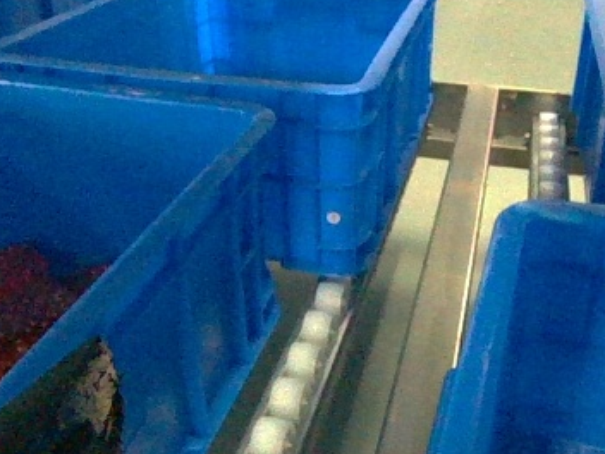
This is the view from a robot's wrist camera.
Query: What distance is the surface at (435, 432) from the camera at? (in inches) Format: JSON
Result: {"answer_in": 9.9}
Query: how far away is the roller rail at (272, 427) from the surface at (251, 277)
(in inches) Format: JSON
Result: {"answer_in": 3.9}
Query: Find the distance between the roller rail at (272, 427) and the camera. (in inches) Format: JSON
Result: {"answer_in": 17.9}
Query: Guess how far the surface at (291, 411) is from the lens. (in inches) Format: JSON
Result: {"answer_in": 18.5}
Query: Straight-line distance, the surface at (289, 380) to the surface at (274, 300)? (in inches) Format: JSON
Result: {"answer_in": 2.8}
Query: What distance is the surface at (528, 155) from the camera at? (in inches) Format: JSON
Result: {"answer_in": 34.7}
